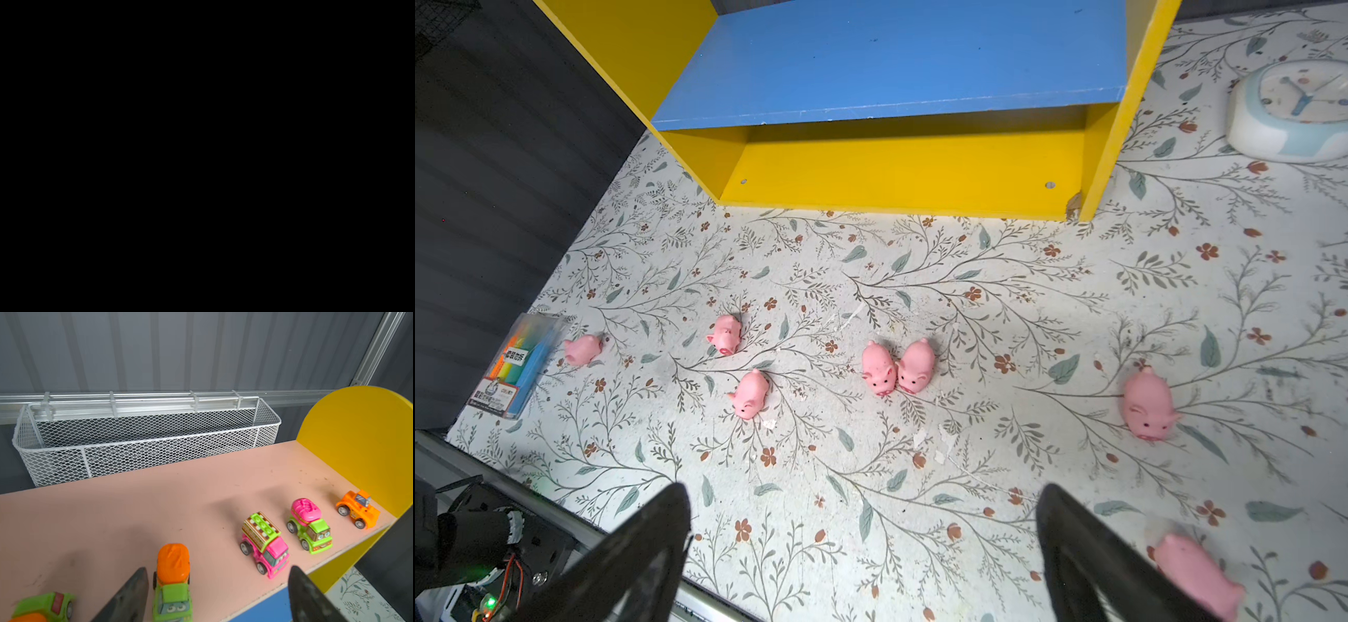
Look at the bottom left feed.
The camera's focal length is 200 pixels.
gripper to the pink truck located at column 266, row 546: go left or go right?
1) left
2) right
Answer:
2
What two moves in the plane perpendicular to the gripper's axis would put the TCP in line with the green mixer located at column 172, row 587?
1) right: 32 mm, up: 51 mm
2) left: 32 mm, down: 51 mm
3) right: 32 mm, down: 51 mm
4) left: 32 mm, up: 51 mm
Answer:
2
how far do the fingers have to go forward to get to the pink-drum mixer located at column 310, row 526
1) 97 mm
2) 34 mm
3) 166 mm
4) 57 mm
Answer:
1
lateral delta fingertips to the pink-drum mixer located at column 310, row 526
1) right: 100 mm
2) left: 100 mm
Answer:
1
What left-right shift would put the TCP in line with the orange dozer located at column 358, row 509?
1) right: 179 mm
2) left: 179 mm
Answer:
1
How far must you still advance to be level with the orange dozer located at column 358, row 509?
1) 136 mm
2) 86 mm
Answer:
1
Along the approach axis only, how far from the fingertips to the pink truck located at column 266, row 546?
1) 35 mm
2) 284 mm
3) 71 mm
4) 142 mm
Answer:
3
